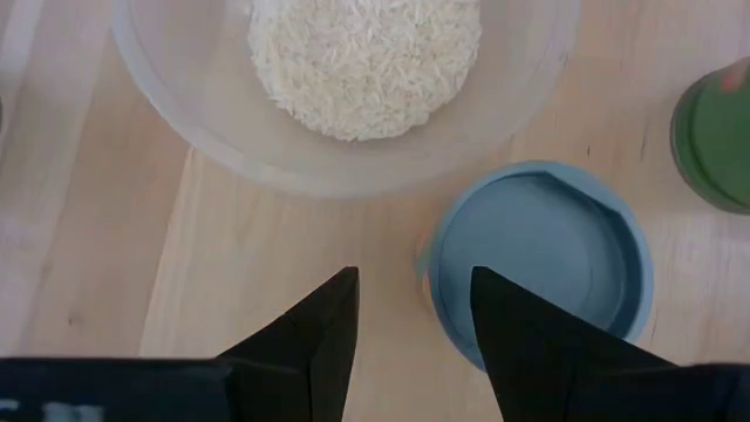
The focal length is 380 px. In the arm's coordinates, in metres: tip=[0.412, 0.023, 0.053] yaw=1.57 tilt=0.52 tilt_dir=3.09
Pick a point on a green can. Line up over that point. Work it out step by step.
Green can: pixel (711, 111)
Spot straight below the gripper: (399, 281)
Error right in the picture ≈ 0.125 m
Error up in the picture ≈ 0.065 m
Picture right, in the arm's axes = (cos(yaw), sin(yaw)) = (cos(1.57), sin(1.57)) = (0.001, 1.000)
Picture up, in the arm's axes = (-sin(yaw), cos(yaw)) = (-1.000, 0.001)
Move = error right · picture right + error up · picture up = 0.125 · (0.001, 1.000) + 0.065 · (-1.000, 0.001) = (-0.065, 0.125) m
Target = tip + move = (0.412, 0.023) + (-0.065, 0.125) = (0.347, 0.148) m
Length of the move = √((-0.065)² + 0.125²) = 0.141 m
Lined up before moving (within 0.02 m)? 0.141 ≥ 0.02, so no
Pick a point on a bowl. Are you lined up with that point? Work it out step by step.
Bowl: pixel (181, 36)
Spot straight below the gripper: (399, 281)
Error right in the picture ≈ -0.080 m
Error up in the picture ≈ 0.087 m
Picture right, in the arm's axes = (cos(yaw), sin(yaw)) = (cos(1.57), sin(1.57)) = (0.001, 1.000)
Picture up, in the arm's axes = (-sin(yaw), cos(yaw)) = (-1.000, 0.001)
Move = error right · picture right + error up · picture up = -0.080 · (0.001, 1.000) + 0.087 · (-1.000, 0.001) = (-0.087, -0.080) m
Target = tip + move = (0.412, 0.023) + (-0.087, -0.080) = (0.325, -0.057) m
Length of the move = √((-0.087)² + (-0.080)²) = 0.118 m
Lined up (within 0.02 m)? 0.118 ≥ 0.02, so no
